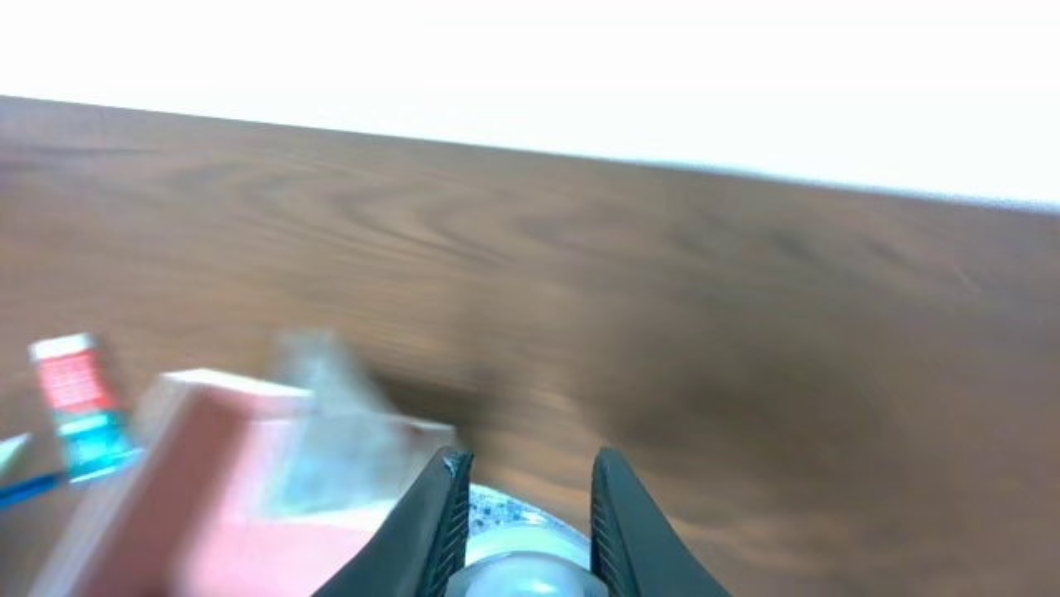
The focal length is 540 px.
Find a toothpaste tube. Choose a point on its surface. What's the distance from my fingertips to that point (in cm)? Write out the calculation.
Where the fingertips would meet: at (523, 493), depth ≈ 9.5 cm
Toothpaste tube: at (90, 422), depth ≈ 43.8 cm
Forward = object depth − fingertip depth = 43.8 − 9.5 = 34.3 cm
Right of the fingertips ≈ -35.8 cm
Down from the fingertips ≈ 6.9 cm
Straight-line distance = √(forward² + right² + down²) = √(34.3² + (-35.8)² + 6.9²) = 50.1 cm
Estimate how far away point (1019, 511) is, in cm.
35.9
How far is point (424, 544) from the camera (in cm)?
6.7
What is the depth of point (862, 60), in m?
0.40
